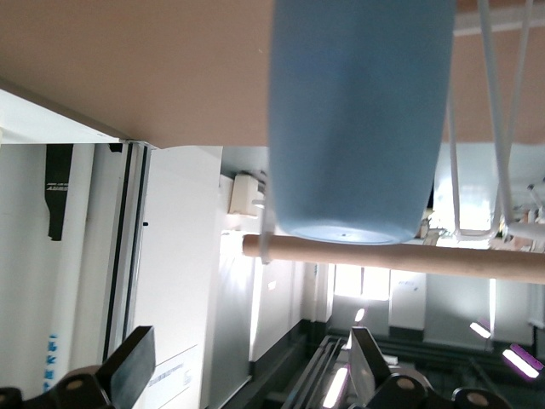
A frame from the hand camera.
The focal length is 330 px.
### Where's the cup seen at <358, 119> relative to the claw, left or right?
Right

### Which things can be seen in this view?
A blue cup-like object, a wooden rod, a white wire shape, a brown surface, dark gripper parts, pale walls and bright lights are in view.

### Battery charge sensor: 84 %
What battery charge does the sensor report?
The sensor reports a battery charge of 84 %.

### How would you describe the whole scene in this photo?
The view appears upside down, with a brown surface along the top and a blue, cup-like object hanging down from it in the image. A light wooden rod runs behind the blue object, and a white wire shape is on the right. Dark gripper parts show along the bottom edge, with a room with pale walls and bright lights in the background.

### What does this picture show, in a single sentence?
It shows a seemingly upside-down gripper-camera view of a blue cup-like object, a wooden rod and a white wire shape near a brown surface in a room.

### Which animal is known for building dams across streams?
The beaver is known for building dams across streams.

